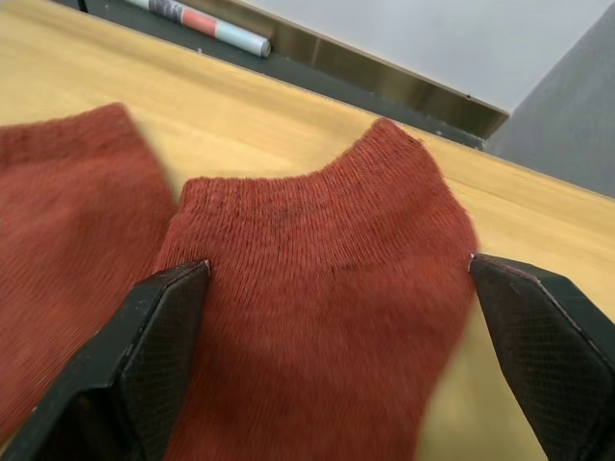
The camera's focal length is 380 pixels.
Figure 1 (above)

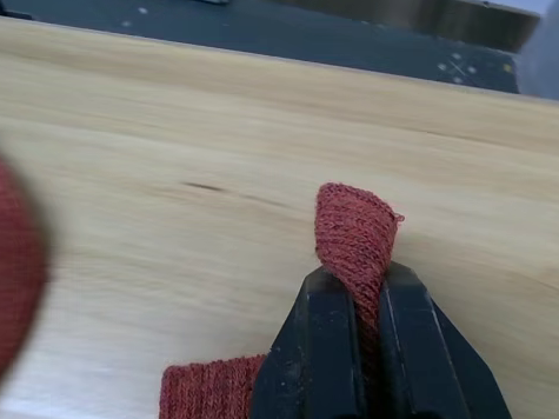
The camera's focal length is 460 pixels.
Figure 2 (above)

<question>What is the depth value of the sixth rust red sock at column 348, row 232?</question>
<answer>0.085 m.</answer>
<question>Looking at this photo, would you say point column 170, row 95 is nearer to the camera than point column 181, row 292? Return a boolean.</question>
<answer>False</answer>
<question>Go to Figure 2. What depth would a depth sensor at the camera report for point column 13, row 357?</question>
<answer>0.100 m.</answer>
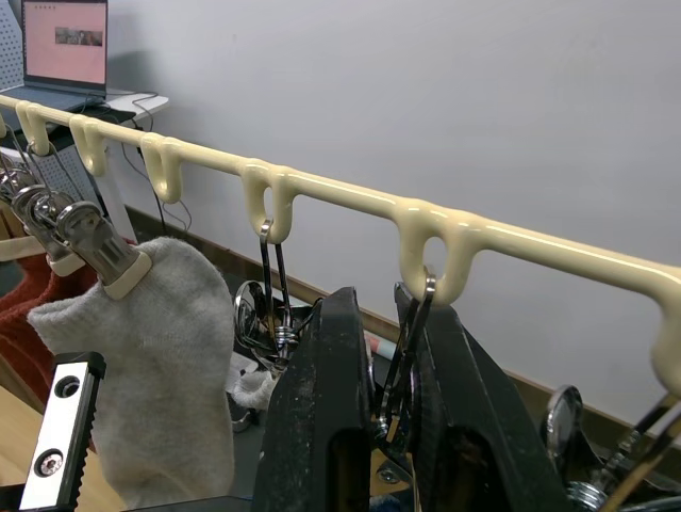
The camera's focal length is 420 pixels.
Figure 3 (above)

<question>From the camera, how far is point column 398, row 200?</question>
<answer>0.075 m.</answer>
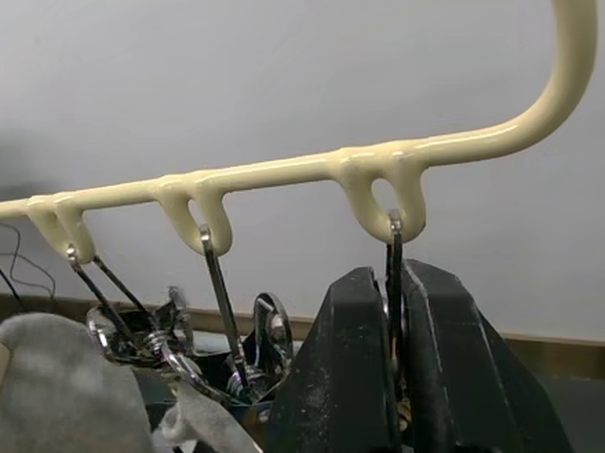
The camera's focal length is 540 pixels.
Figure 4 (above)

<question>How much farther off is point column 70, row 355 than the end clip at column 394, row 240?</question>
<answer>0.150 m.</answer>
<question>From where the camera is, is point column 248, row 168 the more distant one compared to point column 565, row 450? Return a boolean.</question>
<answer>True</answer>
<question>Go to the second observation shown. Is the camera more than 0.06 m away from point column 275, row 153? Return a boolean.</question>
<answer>True</answer>
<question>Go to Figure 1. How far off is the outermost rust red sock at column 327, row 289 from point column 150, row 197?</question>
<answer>0.061 m.</answer>
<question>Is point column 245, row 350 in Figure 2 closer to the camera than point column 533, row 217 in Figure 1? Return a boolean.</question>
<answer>True</answer>
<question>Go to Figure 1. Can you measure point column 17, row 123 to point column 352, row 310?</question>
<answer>0.120 m.</answer>
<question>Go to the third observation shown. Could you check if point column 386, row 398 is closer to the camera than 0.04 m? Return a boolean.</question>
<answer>False</answer>
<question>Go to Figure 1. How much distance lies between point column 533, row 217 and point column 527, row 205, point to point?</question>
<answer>0.005 m.</answer>
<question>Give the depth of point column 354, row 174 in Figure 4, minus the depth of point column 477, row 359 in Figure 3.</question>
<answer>0.034 m.</answer>
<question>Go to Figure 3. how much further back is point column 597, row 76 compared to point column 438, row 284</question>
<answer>0.550 m.</answer>
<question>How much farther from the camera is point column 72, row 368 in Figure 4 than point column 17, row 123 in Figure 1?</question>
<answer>0.135 m.</answer>
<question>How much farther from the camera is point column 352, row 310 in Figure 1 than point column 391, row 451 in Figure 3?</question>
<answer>0.026 m.</answer>
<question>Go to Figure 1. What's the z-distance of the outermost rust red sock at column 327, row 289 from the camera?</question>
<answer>0.103 m.</answer>
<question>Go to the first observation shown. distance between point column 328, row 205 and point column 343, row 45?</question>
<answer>0.871 m.</answer>
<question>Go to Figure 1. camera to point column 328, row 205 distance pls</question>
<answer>0.114 m.</answer>
